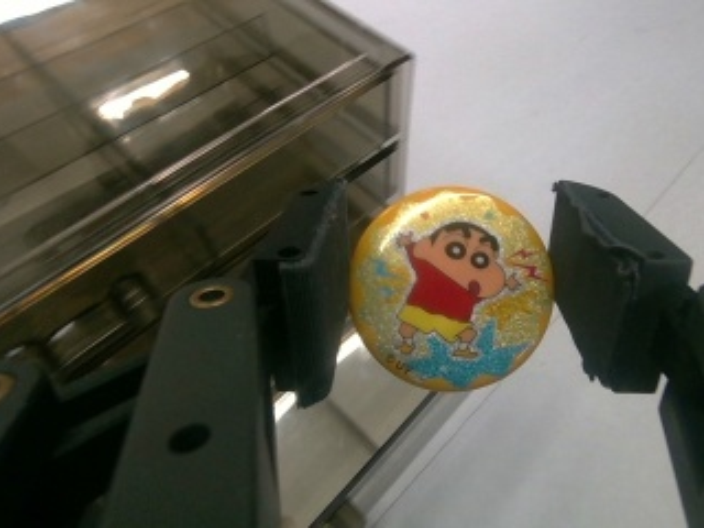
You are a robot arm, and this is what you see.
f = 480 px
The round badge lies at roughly 3.5 inches from the camera.
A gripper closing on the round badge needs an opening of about 1.5 inches.
